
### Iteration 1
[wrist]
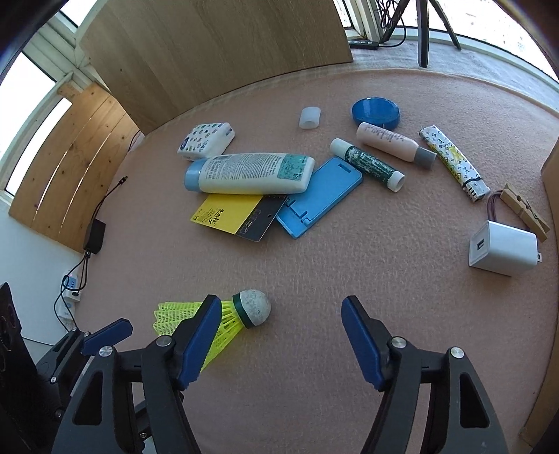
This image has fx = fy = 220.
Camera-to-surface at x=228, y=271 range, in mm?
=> Close to 182 millimeters.
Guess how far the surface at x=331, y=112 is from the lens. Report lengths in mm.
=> 206 millimeters or so.

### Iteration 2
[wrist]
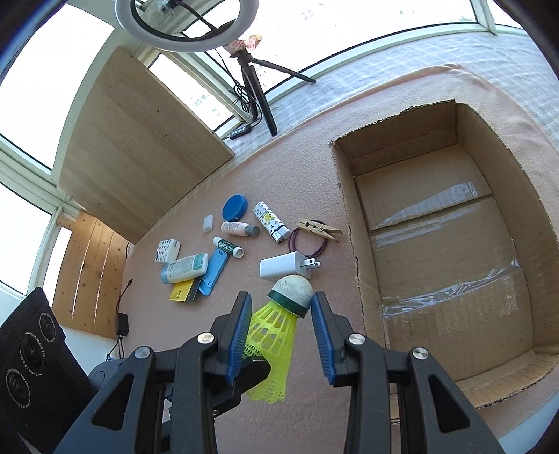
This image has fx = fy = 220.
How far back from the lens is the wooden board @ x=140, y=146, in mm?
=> It's roughly 406 millimeters from the lens.
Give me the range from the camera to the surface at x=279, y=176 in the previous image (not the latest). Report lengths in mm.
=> The surface at x=279, y=176 in the previous image (not the latest) sits about 168 millimeters away.

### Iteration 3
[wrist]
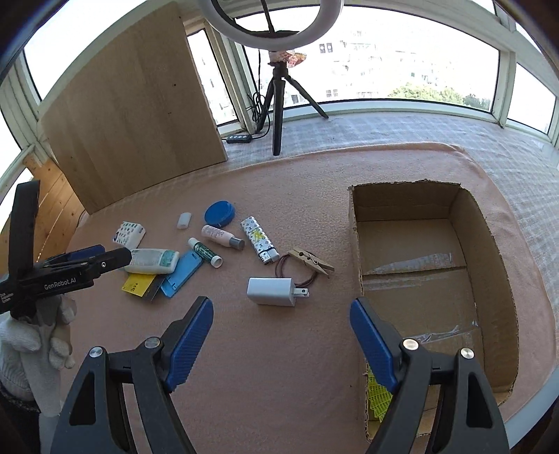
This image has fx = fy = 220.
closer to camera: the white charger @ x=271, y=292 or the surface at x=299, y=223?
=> The white charger @ x=271, y=292 is nearer.

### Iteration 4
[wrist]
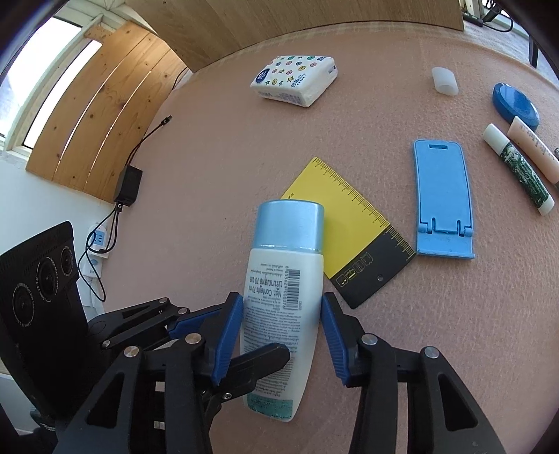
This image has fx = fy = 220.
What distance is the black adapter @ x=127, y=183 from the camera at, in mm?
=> Its depth is about 303 millimeters.
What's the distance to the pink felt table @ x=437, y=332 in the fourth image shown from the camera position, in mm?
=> The depth is 89 millimeters.
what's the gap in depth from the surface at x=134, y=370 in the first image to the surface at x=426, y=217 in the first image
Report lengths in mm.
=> Around 75 millimeters deeper.
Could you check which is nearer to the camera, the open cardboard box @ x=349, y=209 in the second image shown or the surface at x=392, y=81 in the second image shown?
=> The open cardboard box @ x=349, y=209 in the second image shown is in front.
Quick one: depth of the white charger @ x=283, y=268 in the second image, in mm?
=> Somewhere near 223 millimeters.
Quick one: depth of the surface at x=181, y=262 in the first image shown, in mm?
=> Close to 211 millimeters.
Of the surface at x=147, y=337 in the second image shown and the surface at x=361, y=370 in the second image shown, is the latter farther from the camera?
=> No
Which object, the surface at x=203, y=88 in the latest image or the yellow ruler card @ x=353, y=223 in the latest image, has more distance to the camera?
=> It's the surface at x=203, y=88 in the latest image.
